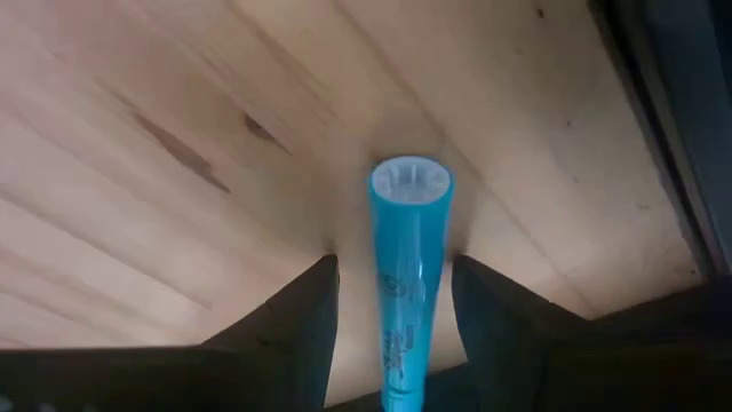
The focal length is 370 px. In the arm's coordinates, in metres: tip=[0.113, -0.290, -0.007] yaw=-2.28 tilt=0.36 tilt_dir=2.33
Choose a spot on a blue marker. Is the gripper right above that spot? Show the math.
Blue marker: at (410, 181)
Going straight down, the gripper lands at: (397, 271)
Error right in the image ≈ 0.000 m
Error up in the image ≈ 0.038 m
Image right, in the arm's axes = (cos(yaw), sin(yaw)) = (cos(-2.28), sin(-2.28)) = (-0.651, -0.759)
Image up, in the arm's axes = (-sin(yaw), cos(yaw)) = (0.759, -0.651)
Move = error right × image right + error up × image up = 0.000 × (-0.651, -0.759) + 0.038 × (0.759, -0.651) = (0.029, -0.025) m
New position = tip + move = (0.113, -0.290) + (0.029, -0.025) = (0.142, -0.315) m
Distance to move = √(0.029² + (-0.025)²) = 0.038 m
Lined up (within 0.02 m)? 0.038 ≥ 0.02, so no
